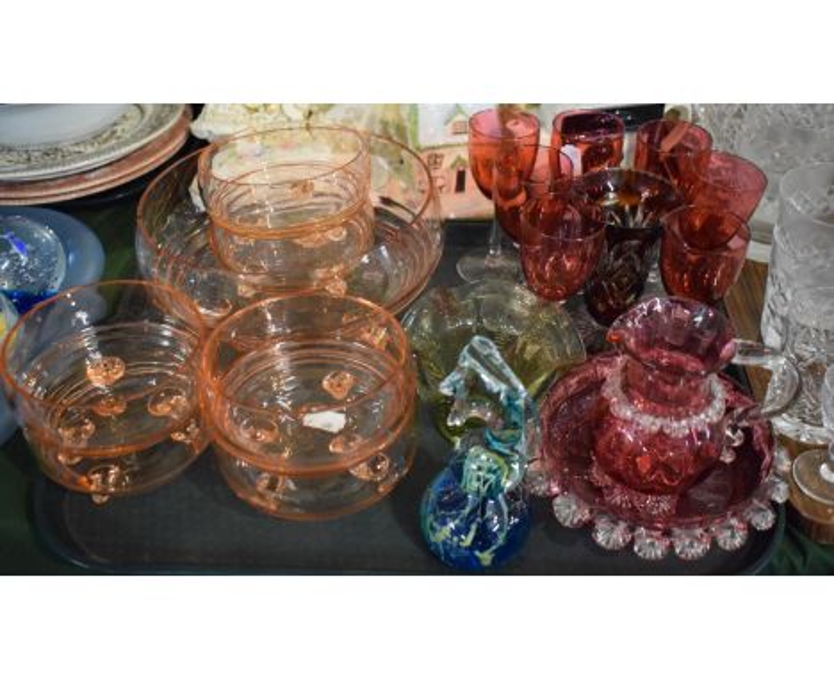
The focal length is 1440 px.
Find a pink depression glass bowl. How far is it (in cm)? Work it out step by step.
Position in the image: (232, 289)
Edges: (136, 250), (442, 232)
Size in pixels = √((442 − 136)² + (250 − 232)²) = 307 px
True size ≈ 21.1 cm
Depth = focal length × true size ÷ size in pixels = 1440 × 21.1 ÷ 307 = 99.0 cm
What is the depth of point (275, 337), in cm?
93.5
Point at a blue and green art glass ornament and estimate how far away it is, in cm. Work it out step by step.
Position in the image: (482, 466)
Edges: (473, 569), (494, 344)
Size in pixels = √((494 − 473)² + (569 − 344)²) = 226 px
True size ≈ 13.1 cm
Depth = focal length × true size ÷ size in pixels = 1440 × 13.1 ÷ 226 = 83.5 cm
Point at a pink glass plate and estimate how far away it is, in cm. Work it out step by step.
Position in the image: (647, 512)
Edges: (542, 448), (774, 516)
Size in pixels = √((774 − 542)² + (516 − 448)²) = 242 px
True size ≈ 14.4 cm
Depth = focal length × true size ÷ size in pixels = 1440 × 14.4 ÷ 242 = 85.7 cm
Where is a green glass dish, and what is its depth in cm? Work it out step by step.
Position in the image: (494, 319)
Edges: (412, 346), (576, 330)
Size in pixels = √((576 − 412)² + (346 − 330)²) = 165 px
True size ≈ 10.8 cm
Depth = focal length × true size ÷ size in pixels = 1440 × 10.8 ÷ 165 = 94.3 cm
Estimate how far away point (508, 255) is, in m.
1.04
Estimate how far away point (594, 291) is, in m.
0.95
